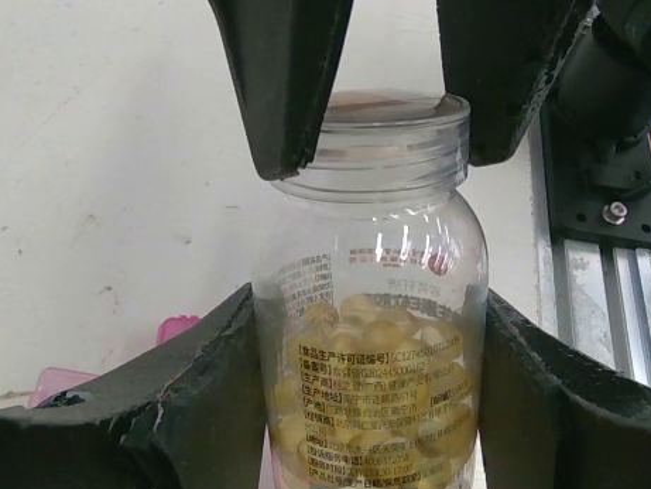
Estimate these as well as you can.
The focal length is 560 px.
Nearer to camera: the point at [533, 211], or the point at [605, 386]?
The point at [605, 386]
Can you measure the point at [533, 211] to the point at [609, 43]? Round it.
10 cm
Determine whether the point at [609, 43] or the point at [302, 276] is closer to the camera.
The point at [302, 276]
Find the distance between the point at [99, 116] and the camera. Round it.
32 cm
what depth is the point at [589, 105] at
Round it.
32 cm
What is the Euclidean distance between the point at [99, 116] and the point at [589, 105]? Round it.
29 cm
